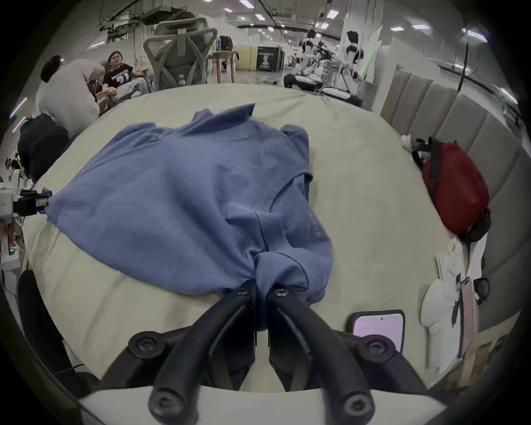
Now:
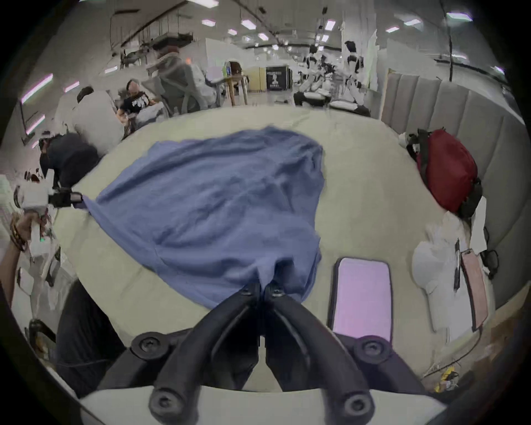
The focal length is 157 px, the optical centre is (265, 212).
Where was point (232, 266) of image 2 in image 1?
hidden
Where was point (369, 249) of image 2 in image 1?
[385, 295]
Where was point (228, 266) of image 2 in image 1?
hidden
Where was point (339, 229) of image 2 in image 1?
[356, 270]
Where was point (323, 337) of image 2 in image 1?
on the gripper
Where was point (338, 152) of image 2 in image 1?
[345, 150]
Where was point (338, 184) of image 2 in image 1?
[351, 199]
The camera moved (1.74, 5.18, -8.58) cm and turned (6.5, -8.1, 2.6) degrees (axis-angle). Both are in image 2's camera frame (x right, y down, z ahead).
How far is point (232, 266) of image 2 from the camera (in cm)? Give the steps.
Match in image 1: hidden, so can't triangulate
Depth: about 17.3 cm
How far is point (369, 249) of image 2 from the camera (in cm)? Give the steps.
Match in image 1: (385, 295)
Lens distortion: too large to triangulate
Depth: about 18.5 cm
